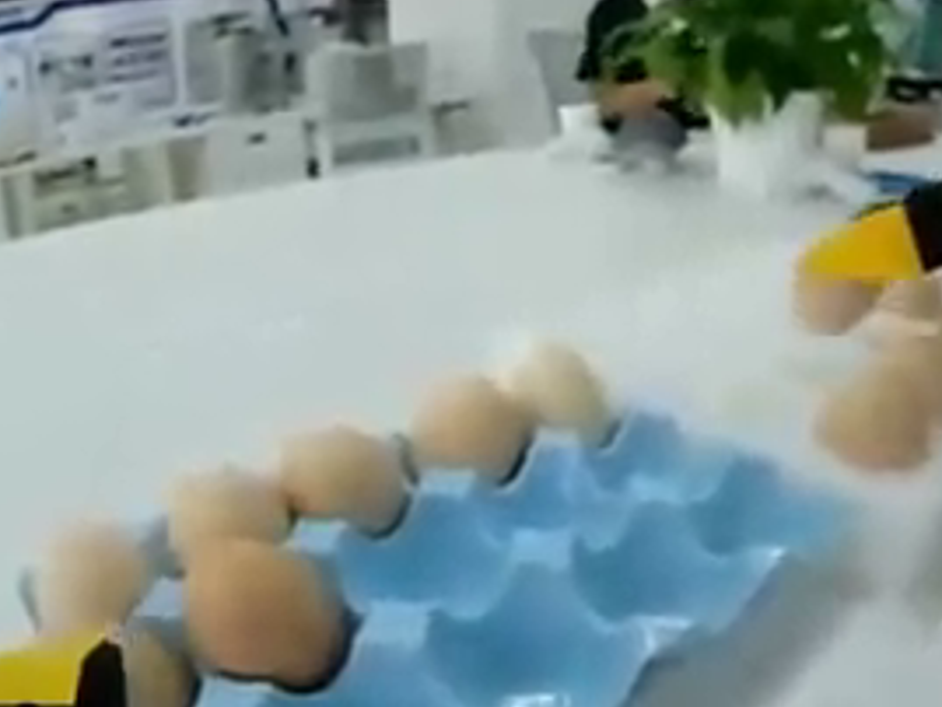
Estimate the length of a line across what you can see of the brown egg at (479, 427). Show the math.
Actual span ≈ 4.2 cm
Edges: (415, 416), (529, 437)
Span in the image = √((529 − 415)² + (437 − 416)²) = 116 px
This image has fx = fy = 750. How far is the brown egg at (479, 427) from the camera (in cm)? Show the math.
Distance = focal length × actual span ÷ span in the image = 750 × 4.2 ÷ 116 = 27.2 cm
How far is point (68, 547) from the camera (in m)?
0.179
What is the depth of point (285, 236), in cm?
80.4
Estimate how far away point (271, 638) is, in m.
0.160
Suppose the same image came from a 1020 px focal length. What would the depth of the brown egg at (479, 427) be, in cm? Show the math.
Distance = focal length × actual span ÷ span in the image = 1020 × 4.2 ÷ 116 = 36.9 cm
